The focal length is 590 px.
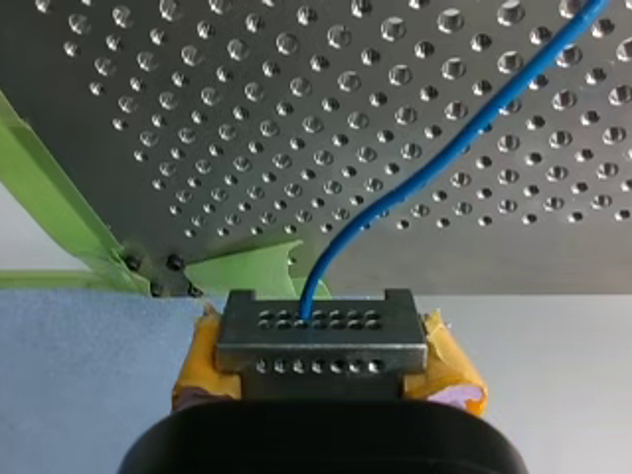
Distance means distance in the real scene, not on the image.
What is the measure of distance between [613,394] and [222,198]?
45.0 centimetres

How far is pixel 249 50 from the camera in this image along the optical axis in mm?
236

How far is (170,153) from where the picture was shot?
0.949 ft

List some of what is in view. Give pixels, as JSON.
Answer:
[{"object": "blue cable", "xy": [447, 153]}]

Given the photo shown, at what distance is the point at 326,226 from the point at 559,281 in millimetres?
132

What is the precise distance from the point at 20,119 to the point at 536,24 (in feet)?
0.757

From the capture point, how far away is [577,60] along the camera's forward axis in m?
0.221

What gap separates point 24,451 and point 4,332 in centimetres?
17.7

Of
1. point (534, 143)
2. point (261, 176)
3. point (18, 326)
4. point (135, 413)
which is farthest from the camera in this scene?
point (135, 413)

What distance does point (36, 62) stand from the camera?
25.5 centimetres

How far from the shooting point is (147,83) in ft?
0.840

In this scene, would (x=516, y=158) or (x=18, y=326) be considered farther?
(x=18, y=326)

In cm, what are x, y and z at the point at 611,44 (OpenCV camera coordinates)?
(10.4, -6.8, 21.4)

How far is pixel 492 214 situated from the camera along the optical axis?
29.3 centimetres

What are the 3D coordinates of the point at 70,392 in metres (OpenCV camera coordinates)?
(-0.219, 0.138, 0.526)

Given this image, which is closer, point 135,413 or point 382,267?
point 382,267

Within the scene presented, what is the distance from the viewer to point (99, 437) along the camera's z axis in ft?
1.867

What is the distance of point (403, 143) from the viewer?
0.866ft
